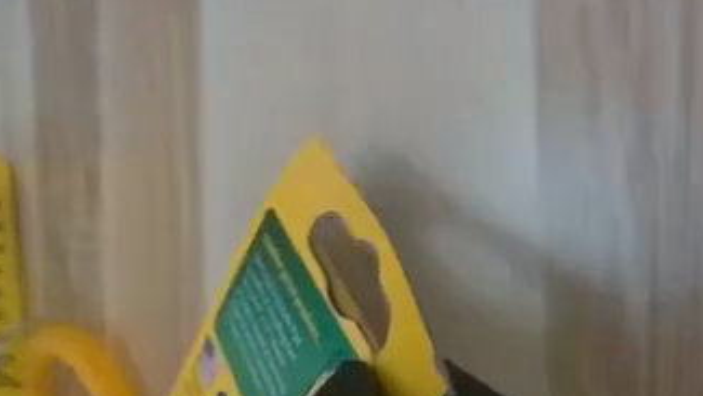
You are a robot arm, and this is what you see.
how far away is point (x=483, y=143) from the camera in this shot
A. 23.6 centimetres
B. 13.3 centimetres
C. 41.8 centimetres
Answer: B
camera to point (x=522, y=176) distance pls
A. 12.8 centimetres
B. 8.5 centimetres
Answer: A
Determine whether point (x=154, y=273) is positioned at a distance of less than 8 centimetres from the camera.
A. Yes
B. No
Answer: B
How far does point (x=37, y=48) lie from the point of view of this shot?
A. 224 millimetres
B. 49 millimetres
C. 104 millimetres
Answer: A
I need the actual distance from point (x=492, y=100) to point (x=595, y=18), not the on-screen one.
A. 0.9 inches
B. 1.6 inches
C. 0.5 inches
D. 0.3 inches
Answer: A
